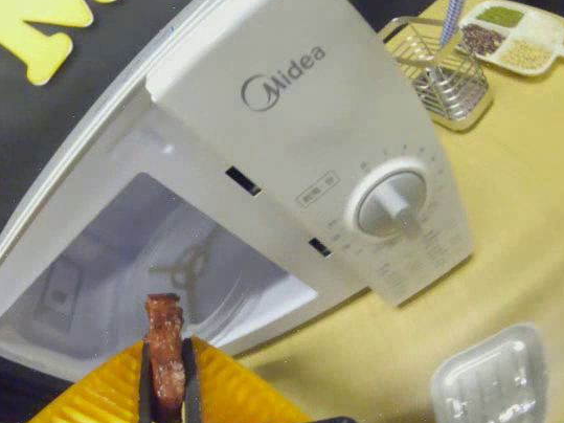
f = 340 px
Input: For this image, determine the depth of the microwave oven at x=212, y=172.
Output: ~6.0 inches.
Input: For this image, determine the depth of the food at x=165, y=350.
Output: ~4.4 inches.
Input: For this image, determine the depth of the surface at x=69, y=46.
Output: ~17.2 inches.
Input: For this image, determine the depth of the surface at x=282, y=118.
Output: ~4.8 inches.
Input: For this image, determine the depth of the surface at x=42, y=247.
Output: ~5.9 inches.
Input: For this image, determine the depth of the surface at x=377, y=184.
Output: ~6.2 inches.
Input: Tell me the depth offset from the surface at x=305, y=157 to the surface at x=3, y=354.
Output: ~2.8 inches.
